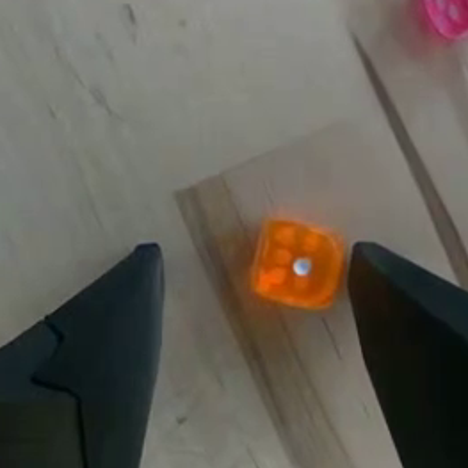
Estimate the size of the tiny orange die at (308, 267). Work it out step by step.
True size ≈ 1.6 cm
Endpoints: (257, 254), (340, 275)
Apparent size = √((340 - 257)² + (275 - 254)²) = 86 px
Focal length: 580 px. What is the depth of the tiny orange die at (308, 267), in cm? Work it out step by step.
Depth = focal length · true size / apparent size = 580 · 1.6 / 86 = 10.8 cm
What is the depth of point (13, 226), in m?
0.110
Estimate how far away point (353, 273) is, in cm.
10.5
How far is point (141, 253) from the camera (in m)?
0.101
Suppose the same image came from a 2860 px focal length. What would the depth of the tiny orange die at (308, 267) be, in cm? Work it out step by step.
Depth = focal length · true size / apparent size = 2860 · 1.6 / 86 = 53.2 cm
